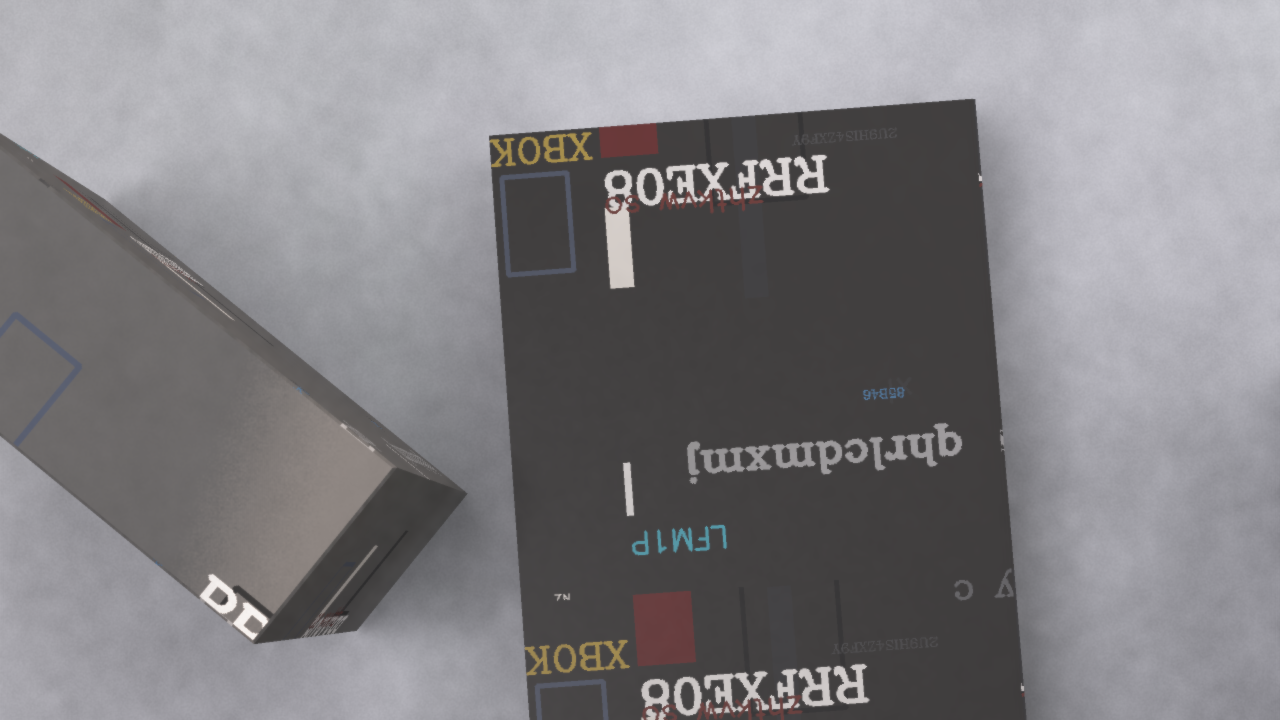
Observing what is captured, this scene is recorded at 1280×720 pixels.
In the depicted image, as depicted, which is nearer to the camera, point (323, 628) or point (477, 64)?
point (323, 628)

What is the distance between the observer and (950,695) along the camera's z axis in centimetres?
91.8

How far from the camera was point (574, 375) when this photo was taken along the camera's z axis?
929 mm

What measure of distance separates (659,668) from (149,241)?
0.689 ft

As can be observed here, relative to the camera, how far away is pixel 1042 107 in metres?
0.965

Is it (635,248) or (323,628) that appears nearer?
(323,628)

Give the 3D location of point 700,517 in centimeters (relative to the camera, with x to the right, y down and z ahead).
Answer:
(1.9, 5.0, 92.4)

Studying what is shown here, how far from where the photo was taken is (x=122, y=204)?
0.970 meters

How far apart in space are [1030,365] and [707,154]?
0.129 meters

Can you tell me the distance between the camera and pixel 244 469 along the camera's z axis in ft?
2.446

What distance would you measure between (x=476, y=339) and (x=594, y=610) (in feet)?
0.340

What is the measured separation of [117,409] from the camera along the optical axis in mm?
748

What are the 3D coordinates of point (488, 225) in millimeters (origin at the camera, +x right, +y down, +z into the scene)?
(-50, -45, 967)

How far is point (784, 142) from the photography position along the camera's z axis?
93.3 centimetres

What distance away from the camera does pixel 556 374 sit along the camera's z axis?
36.57 inches

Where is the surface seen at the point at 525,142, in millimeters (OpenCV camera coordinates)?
(-37, -70, 935)

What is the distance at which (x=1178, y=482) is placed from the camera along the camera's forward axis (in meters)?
0.954

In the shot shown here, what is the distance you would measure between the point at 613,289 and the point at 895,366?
0.306 feet

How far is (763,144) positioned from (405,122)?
12.4 cm

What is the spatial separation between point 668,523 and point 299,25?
0.692 ft
